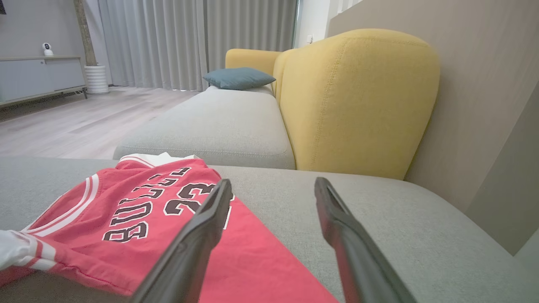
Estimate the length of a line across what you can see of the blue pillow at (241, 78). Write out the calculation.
Actual size ~ 53.5 cm
Opposite edges: (207, 81), (271, 76)
Size in the image = sqrt((271 - 207)**2 + (81 - 76)**2) = 64 px
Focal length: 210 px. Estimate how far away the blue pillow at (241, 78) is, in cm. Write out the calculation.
Distance from the camera = focal length * actual size / size in the image = 210 * 53.5 / 64 = 175.5 cm
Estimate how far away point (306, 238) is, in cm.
27.3
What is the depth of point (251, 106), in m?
1.067
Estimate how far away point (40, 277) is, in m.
0.196
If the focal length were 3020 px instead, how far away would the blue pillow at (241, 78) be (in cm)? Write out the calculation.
Distance from the camera = focal length * actual size / size in the image = 3020 * 53.5 / 64 = 2524.5 cm
